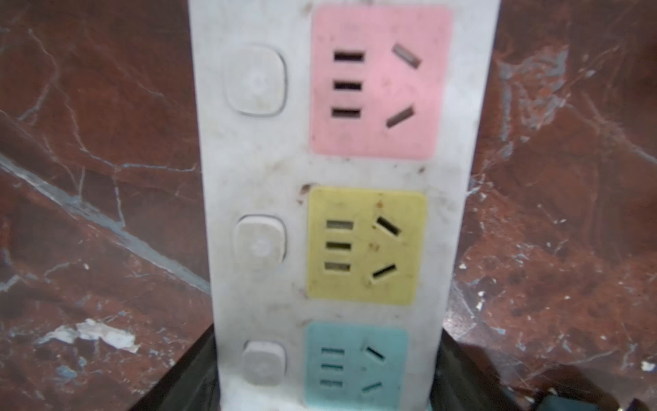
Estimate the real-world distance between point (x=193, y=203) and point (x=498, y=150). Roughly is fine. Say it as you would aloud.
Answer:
thirteen centimetres
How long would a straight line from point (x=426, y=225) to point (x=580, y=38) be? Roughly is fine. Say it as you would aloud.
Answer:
nine centimetres
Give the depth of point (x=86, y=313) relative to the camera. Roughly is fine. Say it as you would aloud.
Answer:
twelve centimetres
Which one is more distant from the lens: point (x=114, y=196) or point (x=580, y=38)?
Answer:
point (x=114, y=196)
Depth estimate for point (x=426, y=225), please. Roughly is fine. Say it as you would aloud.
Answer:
seven centimetres
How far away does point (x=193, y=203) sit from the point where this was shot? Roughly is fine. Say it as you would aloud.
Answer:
ten centimetres
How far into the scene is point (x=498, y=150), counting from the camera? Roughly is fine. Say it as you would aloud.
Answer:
nine centimetres
